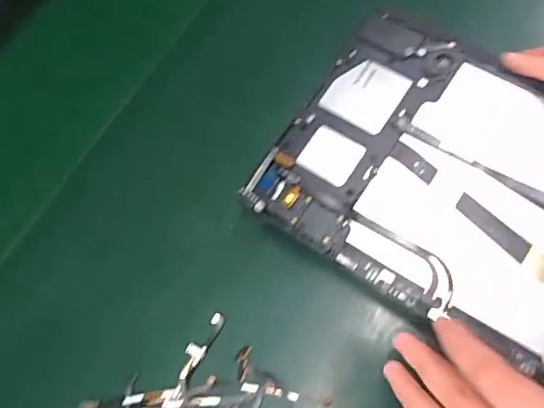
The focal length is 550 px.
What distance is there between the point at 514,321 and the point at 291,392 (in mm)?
152

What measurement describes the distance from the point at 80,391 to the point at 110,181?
134mm

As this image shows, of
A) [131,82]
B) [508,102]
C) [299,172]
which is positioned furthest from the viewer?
[131,82]

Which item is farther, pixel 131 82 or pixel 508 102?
pixel 131 82

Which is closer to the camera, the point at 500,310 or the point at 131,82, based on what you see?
the point at 500,310

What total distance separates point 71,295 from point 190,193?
0.098 metres

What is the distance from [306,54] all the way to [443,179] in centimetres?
13.0

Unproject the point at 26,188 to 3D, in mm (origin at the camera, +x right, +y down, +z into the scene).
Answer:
(-166, -9, 390)

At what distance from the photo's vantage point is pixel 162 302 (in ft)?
1.119

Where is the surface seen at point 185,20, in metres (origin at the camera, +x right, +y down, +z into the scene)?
(-0.061, -0.130, 0.409)

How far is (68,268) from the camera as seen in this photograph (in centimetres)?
36.1

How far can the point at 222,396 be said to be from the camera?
311mm

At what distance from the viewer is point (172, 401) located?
0.313 meters

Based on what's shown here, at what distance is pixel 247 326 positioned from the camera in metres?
0.329

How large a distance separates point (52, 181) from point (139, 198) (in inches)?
2.56

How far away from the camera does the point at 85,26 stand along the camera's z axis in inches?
17.26

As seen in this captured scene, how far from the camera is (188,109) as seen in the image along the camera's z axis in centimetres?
38.6

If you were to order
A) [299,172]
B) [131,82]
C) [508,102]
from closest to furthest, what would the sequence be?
1. [299,172]
2. [508,102]
3. [131,82]

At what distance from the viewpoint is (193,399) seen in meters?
0.312

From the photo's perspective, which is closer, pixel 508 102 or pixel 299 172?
pixel 299 172

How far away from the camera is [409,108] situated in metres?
0.330

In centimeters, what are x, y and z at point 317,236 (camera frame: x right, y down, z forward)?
(2.6, 1.9, 30.9)

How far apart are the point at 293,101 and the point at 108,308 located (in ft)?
0.602
